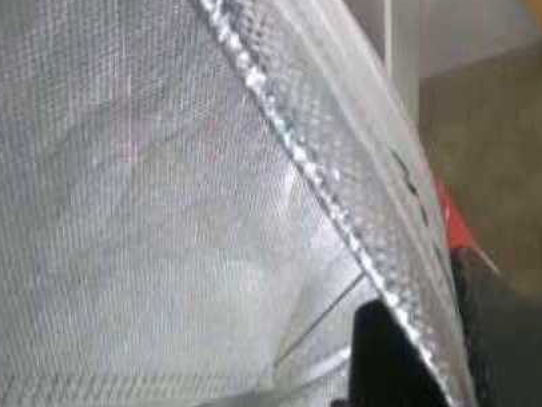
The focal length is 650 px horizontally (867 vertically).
What's the camera's distance to the bag at pixel (80, 178)?
[1] 2.6 inches
[2] 5.8 inches
[3] 1.7 inches
[4] 3.9 inches
Answer: [2]
how much farther is pixel (469, 28) compared to pixel (413, 283)
[1] 17.8 inches
[2] 56.6 inches
[3] 101.0 inches
[4] 31.7 inches
Answer: [2]
how far away is pixel (22, 15) from the bag at pixel (80, 178)
[1] 1.2 inches
[2] 1.8 inches
Answer: [1]
depth of pixel (136, 63)
[1] 1.2 inches
[2] 2.6 inches
[3] 5.4 inches
Answer: [3]
